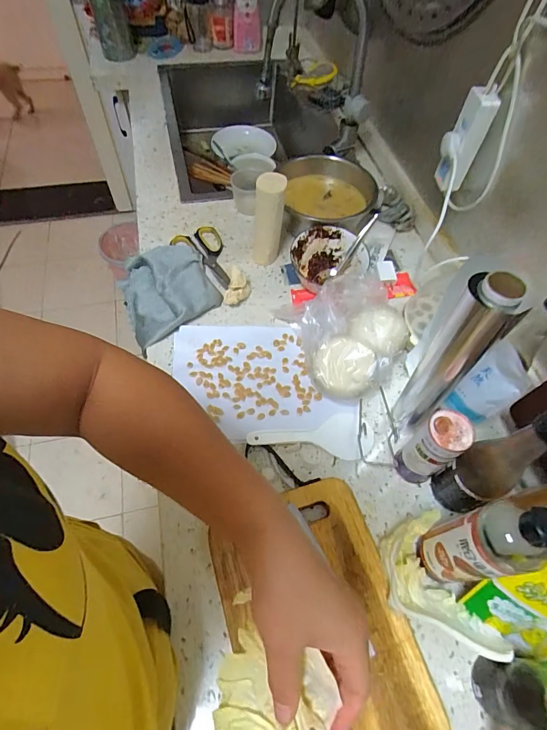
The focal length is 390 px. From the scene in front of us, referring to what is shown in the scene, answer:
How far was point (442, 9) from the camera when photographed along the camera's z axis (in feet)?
1.689

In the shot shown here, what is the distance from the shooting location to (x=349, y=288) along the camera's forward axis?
609 mm

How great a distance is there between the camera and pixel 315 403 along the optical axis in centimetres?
62.3

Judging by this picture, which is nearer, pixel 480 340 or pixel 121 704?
pixel 121 704

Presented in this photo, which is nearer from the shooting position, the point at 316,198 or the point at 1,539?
the point at 1,539

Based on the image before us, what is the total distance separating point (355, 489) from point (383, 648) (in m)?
0.185

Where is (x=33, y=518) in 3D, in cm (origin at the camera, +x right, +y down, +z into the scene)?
(-13.7, 8.7, 22.4)

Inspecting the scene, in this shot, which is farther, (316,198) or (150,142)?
(150,142)

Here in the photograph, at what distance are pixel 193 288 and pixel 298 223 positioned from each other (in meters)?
0.228

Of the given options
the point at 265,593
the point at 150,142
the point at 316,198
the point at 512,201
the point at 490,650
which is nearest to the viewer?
the point at 265,593

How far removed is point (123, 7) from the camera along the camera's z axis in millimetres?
1190

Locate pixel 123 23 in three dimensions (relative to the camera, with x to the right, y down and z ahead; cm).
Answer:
(-45.0, -102.5, 117.7)

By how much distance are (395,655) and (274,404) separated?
1.131 ft

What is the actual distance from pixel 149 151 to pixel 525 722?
3.924ft

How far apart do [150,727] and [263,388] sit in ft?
1.369

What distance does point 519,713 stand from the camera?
38.6 centimetres

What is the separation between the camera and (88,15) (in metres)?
1.225

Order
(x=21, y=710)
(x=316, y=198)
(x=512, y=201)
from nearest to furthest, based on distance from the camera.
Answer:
(x=21, y=710), (x=512, y=201), (x=316, y=198)

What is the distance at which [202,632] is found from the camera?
1.518ft

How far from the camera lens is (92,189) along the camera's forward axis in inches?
78.20

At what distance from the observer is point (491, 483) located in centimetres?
45.7

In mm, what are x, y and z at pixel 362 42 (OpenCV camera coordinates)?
(180, -653, 794)

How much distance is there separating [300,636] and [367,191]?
0.806 m
